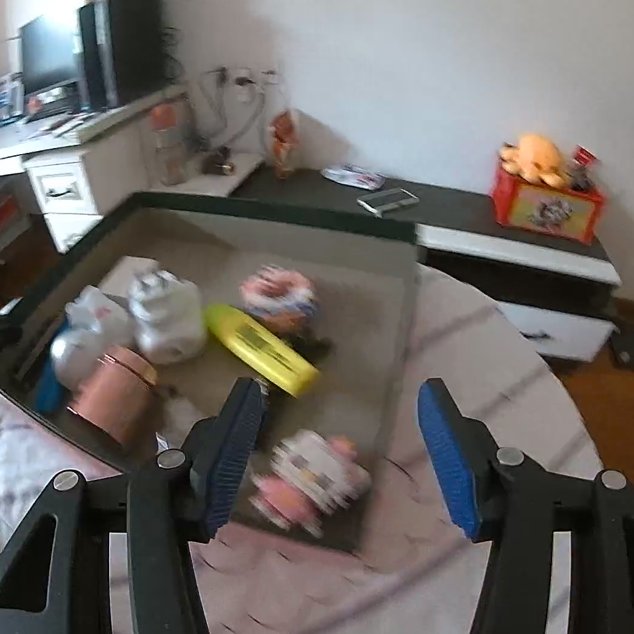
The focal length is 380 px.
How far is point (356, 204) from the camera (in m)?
1.055
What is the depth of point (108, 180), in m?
0.886
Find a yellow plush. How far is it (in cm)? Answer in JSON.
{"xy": [534, 158], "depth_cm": 87.6}
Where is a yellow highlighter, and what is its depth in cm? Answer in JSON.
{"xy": [265, 352], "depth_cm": 21.9}
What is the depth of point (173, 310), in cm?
22.0
